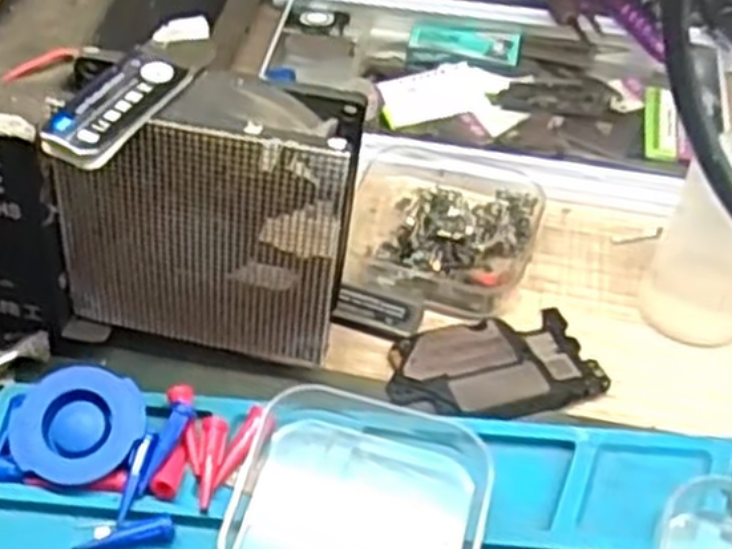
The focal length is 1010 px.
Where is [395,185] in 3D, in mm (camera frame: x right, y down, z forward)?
(10, -32, 374)

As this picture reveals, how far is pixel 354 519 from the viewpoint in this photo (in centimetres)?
27.2

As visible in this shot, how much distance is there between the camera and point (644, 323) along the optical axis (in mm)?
342

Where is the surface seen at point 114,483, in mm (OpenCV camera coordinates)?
(-68, 57, 268)

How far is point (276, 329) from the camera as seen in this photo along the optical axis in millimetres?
298

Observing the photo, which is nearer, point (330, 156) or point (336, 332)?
point (330, 156)

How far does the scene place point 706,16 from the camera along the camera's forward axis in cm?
43.2

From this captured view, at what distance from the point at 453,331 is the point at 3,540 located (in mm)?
151

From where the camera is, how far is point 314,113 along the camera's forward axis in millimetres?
268

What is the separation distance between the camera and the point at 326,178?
0.254 m

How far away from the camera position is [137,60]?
260 millimetres

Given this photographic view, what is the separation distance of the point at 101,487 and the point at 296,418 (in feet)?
0.191

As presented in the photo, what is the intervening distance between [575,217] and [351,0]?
14.8 cm

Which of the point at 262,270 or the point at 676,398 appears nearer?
the point at 262,270

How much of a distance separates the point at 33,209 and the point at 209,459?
84mm

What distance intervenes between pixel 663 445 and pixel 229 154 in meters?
0.148

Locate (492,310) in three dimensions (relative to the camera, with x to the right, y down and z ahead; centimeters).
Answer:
(4.0, 1.2, 33.5)

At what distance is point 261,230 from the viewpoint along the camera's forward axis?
0.892 ft

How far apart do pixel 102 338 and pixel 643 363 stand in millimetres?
169

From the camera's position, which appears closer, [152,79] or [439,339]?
[152,79]

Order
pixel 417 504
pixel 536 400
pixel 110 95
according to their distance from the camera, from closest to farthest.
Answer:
pixel 110 95 < pixel 417 504 < pixel 536 400

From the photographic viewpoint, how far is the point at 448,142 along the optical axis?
387 millimetres

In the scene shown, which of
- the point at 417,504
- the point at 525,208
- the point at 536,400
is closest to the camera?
the point at 417,504
